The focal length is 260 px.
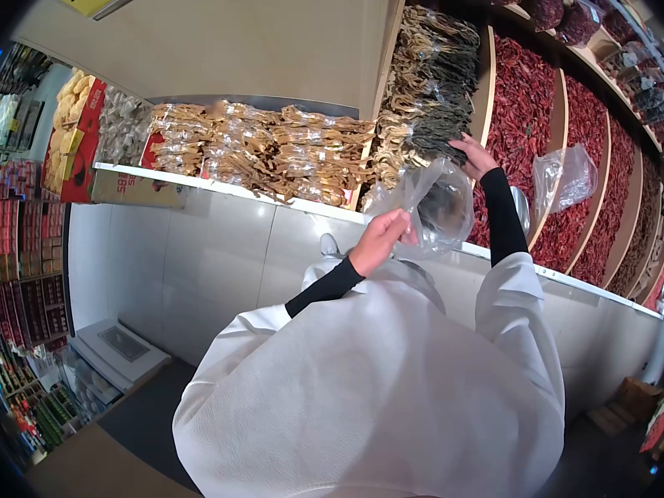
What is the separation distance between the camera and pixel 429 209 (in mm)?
613

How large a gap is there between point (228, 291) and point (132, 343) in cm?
126.7

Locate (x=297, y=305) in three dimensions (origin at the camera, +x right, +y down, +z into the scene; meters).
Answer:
(-0.057, 0.094, 0.419)

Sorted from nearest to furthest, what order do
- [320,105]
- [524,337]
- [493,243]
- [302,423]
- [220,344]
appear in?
[302,423]
[524,337]
[220,344]
[493,243]
[320,105]

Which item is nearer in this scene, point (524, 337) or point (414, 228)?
point (524, 337)

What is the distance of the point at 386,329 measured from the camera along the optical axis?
11.90 inches

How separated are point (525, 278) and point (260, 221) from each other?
1.45m

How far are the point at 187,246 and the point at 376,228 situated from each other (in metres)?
1.71

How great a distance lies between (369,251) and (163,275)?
1.93 meters

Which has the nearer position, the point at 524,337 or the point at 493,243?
the point at 524,337

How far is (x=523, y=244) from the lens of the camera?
364 millimetres

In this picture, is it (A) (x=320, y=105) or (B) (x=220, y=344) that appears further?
(A) (x=320, y=105)

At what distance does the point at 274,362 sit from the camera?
26.0 cm

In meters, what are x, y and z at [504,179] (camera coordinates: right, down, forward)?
(0.332, -0.135, 0.400)

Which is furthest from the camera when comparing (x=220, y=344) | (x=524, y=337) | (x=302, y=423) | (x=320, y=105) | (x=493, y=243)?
(x=320, y=105)

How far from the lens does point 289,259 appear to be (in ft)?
5.34

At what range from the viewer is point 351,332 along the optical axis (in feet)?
1.07

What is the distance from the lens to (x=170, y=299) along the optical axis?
5.703ft

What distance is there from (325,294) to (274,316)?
0.321ft

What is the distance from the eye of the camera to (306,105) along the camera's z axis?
1.659 feet

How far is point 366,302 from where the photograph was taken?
385 mm

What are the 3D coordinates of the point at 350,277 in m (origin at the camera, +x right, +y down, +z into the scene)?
(0.030, 0.044, 0.402)

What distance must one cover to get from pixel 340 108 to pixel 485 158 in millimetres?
328
